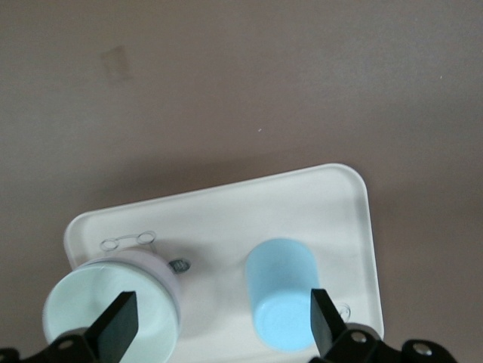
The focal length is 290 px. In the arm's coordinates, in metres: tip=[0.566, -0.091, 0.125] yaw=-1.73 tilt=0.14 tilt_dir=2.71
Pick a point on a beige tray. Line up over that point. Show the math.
Beige tray: at (226, 220)
Where the gripper would land: (238, 216)
Gap right in the image: about -0.013 m
Gap up in the image: about -0.004 m
Image right, in the arm's axes = (cos(yaw), sin(yaw)) = (cos(-1.73), sin(-1.73)) = (-0.159, -0.987)
Image up, in the arm's axes = (-sin(yaw), cos(yaw)) = (0.987, -0.159)
Move = gap right * image right + gap up * image up = -0.013 * (-0.159, -0.987) + (-0.004) * (0.987, -0.159) = (-0.002, 0.013) m
Goal = tip + move = (0.566, -0.091) + (-0.002, 0.013) = (0.564, -0.078) m
Distance to move = sqrt((-0.002)^2 + 0.013^2) = 0.013 m
Lined up to begin with (within 0.02 m)? 0.013 < 0.02, so yes
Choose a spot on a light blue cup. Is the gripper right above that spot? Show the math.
Light blue cup: at (283, 296)
Where the gripper would land: (238, 216)
Gap right in the image: about 0.038 m
Gap up in the image: about -0.033 m
Image right, in the arm's axes = (cos(yaw), sin(yaw)) = (cos(-1.73), sin(-1.73)) = (-0.159, -0.987)
Image up, in the arm's axes = (-sin(yaw), cos(yaw)) = (0.987, -0.159)
Move = gap right * image right + gap up * image up = 0.038 * (-0.159, -0.987) + (-0.033) * (0.987, -0.159) = (-0.039, -0.032) m
Goal = tip + move = (0.566, -0.091) + (-0.039, -0.032) = (0.527, -0.123) m
Distance to move = sqrt((-0.039)^2 + (-0.032)^2) = 0.050 m
Lined up (within 0.02 m)? 0.050 >= 0.02, so no
